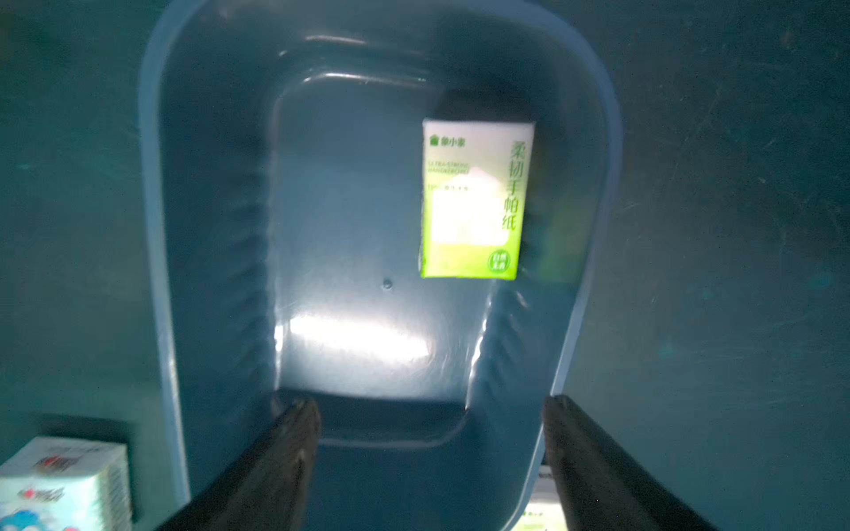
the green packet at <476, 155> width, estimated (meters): 0.051
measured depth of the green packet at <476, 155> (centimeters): 14.1
